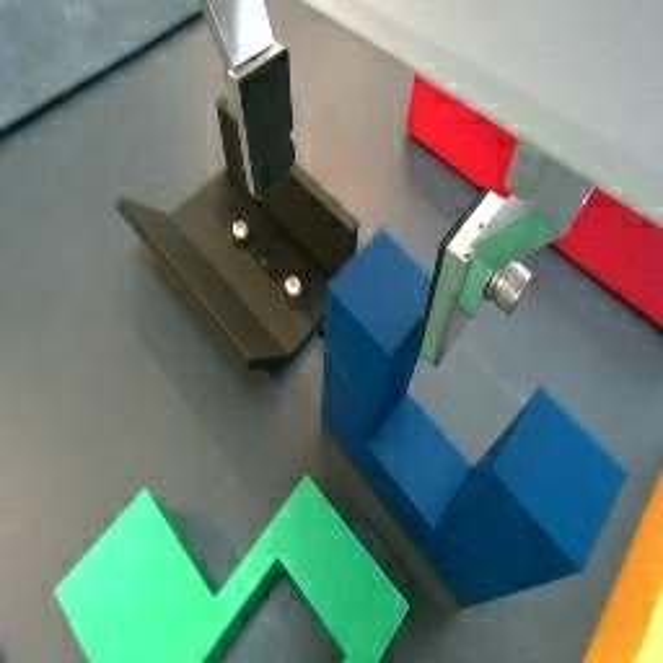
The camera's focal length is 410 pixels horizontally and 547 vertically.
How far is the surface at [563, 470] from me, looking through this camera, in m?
0.120
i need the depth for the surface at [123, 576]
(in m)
0.169
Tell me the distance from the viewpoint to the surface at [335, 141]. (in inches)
12.7
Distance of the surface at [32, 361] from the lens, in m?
0.241
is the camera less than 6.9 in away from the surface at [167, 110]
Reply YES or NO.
NO
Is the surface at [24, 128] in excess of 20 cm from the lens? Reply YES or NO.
YES
